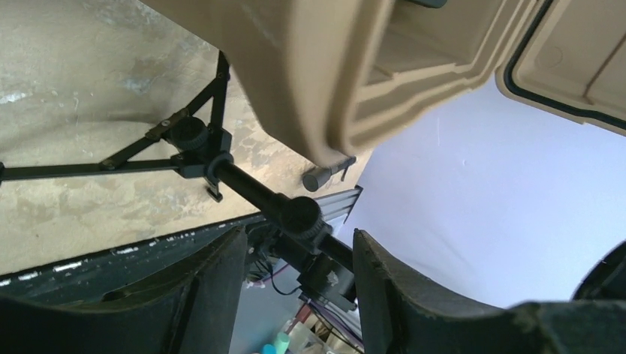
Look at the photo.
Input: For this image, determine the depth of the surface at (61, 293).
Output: 24.9 centimetres
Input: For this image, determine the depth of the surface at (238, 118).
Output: 31.4 centimetres
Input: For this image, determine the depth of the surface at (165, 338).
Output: 6.3 centimetres
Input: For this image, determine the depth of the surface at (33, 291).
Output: 22.9 centimetres
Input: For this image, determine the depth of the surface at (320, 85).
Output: 6.5 centimetres
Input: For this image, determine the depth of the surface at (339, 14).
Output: 5.8 centimetres
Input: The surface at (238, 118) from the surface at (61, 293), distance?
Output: 20.2 centimetres
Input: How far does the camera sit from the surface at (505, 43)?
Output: 22.8 centimetres
